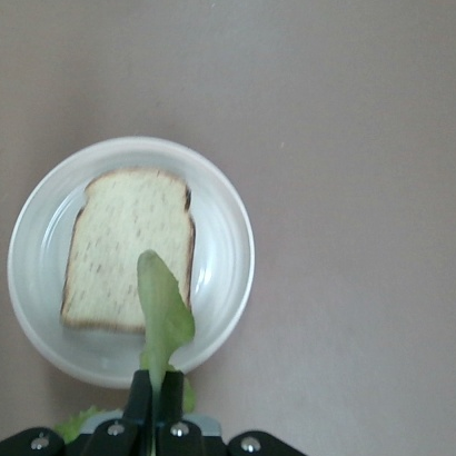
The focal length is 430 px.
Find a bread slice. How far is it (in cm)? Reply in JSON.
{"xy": [134, 212], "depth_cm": 36.4}
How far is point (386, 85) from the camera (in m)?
0.38
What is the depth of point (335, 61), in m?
0.39
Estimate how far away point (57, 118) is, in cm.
40.0
